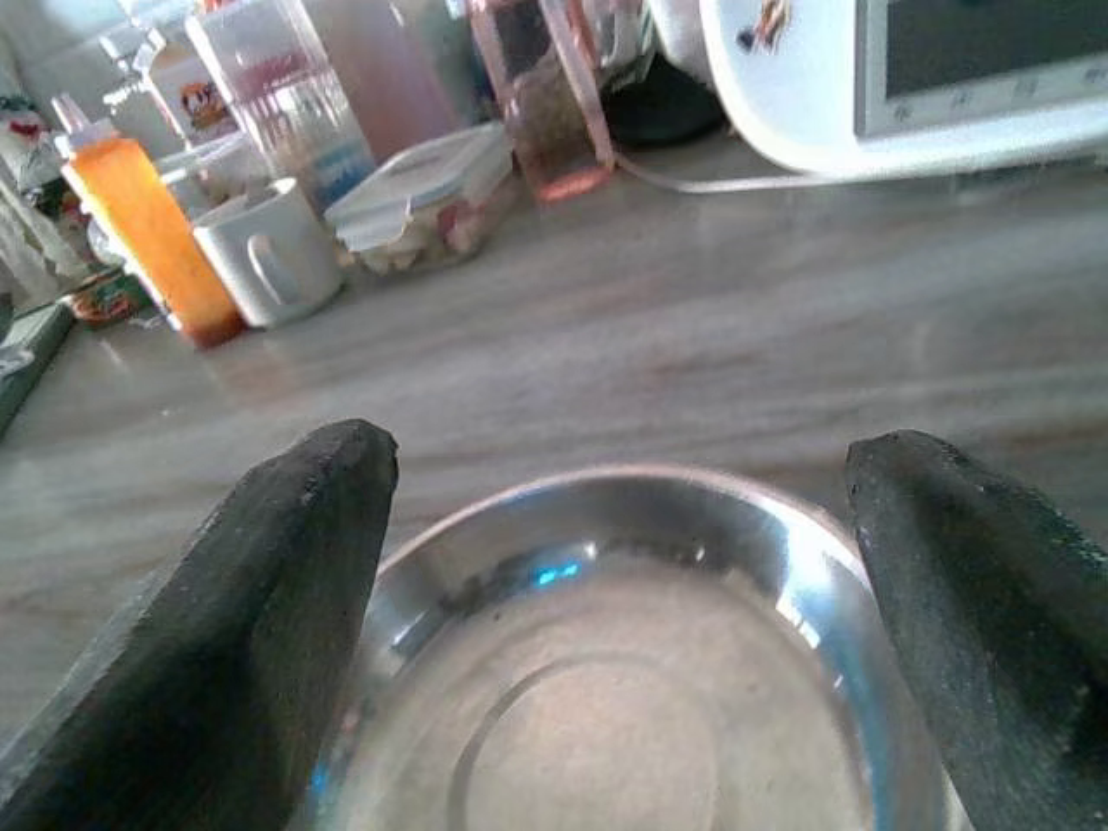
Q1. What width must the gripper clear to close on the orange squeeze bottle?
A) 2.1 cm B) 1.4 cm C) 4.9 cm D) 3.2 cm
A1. C

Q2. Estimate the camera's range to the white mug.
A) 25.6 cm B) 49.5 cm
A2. B

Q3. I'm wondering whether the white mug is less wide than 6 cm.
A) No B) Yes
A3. A

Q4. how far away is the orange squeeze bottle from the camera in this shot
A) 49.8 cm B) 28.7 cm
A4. A

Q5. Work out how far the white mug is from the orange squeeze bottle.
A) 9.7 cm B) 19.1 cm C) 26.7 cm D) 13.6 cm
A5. A

